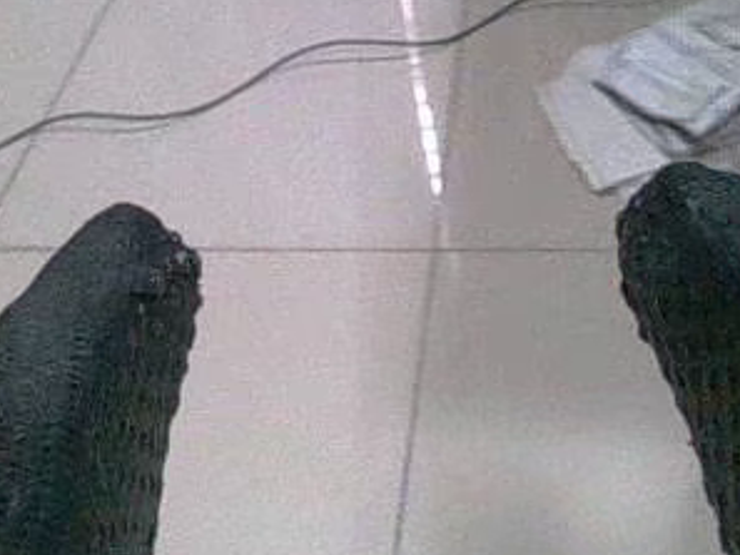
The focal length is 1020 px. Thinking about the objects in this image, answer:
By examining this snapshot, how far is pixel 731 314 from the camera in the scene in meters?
0.084

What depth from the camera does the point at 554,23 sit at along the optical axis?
1.201m

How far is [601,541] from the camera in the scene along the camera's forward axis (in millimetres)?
813

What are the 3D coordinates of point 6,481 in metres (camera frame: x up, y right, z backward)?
(-0.012, -0.022, -0.063)

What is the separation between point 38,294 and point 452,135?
104.9 centimetres

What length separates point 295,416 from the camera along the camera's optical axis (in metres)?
0.929

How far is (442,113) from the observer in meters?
1.141

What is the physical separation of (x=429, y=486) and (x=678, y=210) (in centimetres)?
79.3

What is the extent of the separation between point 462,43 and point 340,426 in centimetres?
52.5

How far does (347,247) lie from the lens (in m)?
1.040

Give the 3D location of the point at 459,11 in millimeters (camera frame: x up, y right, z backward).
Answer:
(333, 112, -1251)

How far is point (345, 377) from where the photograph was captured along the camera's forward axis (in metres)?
0.946

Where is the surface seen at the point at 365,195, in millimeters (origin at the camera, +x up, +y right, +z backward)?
(89, -5, -1081)

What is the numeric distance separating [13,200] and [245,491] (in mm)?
506

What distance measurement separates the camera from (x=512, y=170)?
3.500 ft

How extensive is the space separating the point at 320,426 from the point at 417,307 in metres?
0.150

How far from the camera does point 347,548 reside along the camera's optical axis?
844 millimetres
